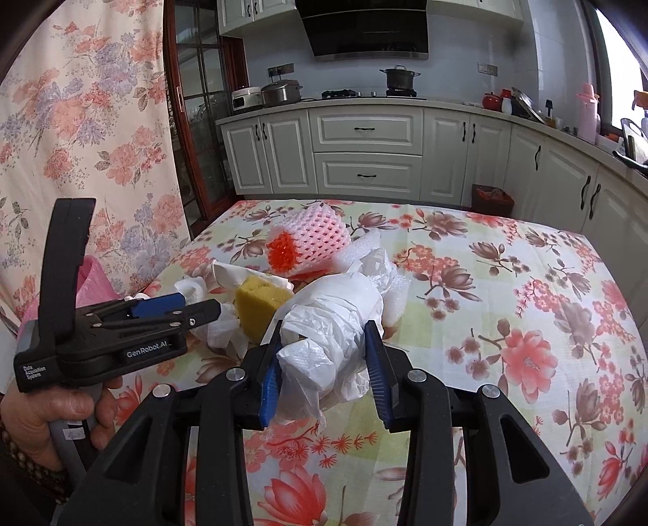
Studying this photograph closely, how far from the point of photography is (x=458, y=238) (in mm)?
345

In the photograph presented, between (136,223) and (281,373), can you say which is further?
(136,223)

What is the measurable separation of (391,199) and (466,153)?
2.039ft

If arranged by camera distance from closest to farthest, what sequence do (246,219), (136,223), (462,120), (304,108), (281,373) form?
(281,373) → (246,219) → (136,223) → (462,120) → (304,108)

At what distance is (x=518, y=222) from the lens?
0.369 m

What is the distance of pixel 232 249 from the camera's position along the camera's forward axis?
38.5cm

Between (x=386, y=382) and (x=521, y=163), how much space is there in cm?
155.6

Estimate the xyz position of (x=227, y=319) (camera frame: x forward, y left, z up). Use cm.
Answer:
(21.7, 9.2, -4.8)

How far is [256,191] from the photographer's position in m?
1.964

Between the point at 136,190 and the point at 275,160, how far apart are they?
1350mm

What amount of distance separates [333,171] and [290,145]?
1.207 ft

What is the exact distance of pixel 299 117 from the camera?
1.465 metres

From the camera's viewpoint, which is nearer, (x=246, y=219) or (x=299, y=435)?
(x=299, y=435)

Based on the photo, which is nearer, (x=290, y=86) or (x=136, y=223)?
(x=136, y=223)

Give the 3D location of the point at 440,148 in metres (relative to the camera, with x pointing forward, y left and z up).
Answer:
(1.316, -0.718, 0.745)

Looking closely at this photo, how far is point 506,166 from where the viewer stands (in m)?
1.205

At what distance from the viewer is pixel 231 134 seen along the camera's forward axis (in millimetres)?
1669

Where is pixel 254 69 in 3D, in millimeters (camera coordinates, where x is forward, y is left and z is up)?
(1736, 666, 1868)

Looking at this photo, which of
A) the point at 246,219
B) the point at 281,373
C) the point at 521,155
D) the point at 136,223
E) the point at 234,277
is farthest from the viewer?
the point at 521,155

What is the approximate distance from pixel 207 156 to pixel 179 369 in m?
2.166

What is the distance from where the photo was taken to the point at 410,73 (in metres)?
1.245

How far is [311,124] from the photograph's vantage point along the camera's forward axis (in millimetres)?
1477

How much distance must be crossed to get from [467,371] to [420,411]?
173mm
